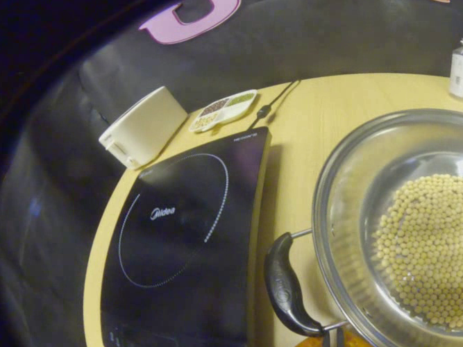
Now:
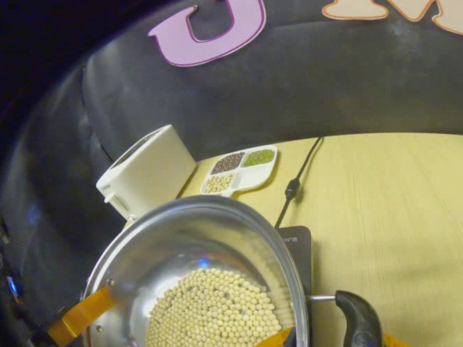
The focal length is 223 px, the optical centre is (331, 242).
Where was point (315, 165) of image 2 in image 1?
[289, 98]
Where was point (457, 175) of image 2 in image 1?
[420, 99]
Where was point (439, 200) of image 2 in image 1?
hidden
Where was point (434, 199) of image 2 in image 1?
hidden
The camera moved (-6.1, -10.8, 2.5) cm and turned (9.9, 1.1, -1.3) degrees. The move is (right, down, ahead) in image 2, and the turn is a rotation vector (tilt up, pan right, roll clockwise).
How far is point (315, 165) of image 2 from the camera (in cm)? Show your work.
Same point in image 1: (289, 98)
Lens distortion: too large to triangulate
Estimated depth ≈ 41.0 cm
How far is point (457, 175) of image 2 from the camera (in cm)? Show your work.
Same point in image 1: (420, 99)
Lens distortion: too large to triangulate
Estimated depth ≈ 35.3 cm
